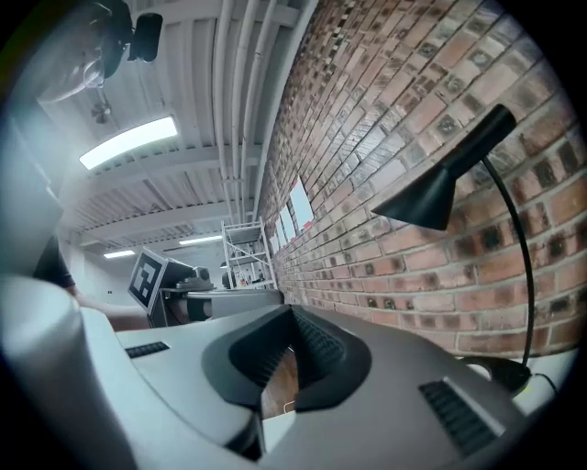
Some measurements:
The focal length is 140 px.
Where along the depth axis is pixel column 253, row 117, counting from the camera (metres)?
Roughly 1.349 metres.

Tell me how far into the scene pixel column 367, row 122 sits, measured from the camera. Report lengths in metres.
Depth: 0.331 metres.

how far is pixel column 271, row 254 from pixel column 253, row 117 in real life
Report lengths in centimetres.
Somewhere around 180.2 centimetres.

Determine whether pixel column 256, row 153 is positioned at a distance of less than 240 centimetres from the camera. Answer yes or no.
yes

